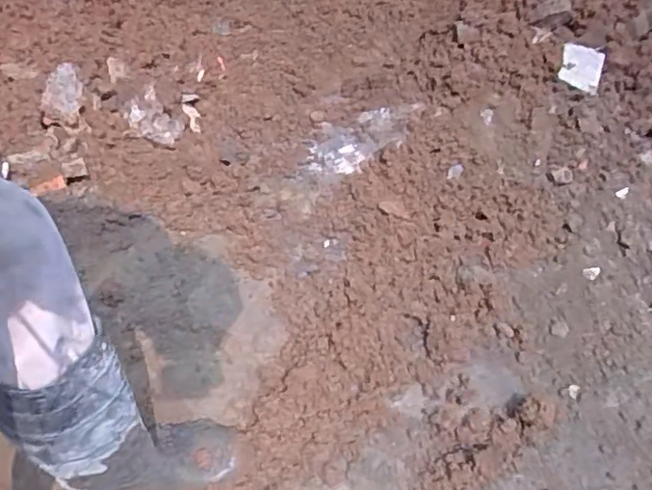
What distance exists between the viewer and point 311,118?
143.6cm

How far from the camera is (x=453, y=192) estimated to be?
1374 mm

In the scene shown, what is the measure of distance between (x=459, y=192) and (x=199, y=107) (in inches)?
24.61

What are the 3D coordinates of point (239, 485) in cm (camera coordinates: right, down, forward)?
(-12.9, 35.8, 89.3)

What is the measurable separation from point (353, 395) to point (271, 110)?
2.348ft

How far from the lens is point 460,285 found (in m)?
1.236

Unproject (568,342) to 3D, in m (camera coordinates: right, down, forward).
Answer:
(0.480, 0.194, 1.208)

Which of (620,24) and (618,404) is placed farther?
(620,24)

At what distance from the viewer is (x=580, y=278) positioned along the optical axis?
4.181ft

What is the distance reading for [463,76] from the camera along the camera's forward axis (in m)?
1.430

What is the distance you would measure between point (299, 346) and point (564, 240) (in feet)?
2.180

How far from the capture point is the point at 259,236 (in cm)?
119.8

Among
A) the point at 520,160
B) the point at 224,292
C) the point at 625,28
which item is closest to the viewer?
the point at 224,292

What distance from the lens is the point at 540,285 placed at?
1.275m

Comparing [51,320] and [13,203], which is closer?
[13,203]

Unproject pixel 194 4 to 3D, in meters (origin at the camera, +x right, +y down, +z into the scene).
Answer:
(-0.345, -0.629, 1.565)

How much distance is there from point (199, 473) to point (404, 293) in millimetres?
550

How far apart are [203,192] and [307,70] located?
0.513 meters

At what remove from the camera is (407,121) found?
4.669ft

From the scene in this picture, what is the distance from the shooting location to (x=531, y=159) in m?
1.408

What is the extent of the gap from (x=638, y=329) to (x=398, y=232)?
0.502 meters

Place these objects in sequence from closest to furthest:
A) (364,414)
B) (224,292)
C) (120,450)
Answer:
(120,450), (364,414), (224,292)

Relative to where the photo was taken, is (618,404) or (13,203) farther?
(618,404)
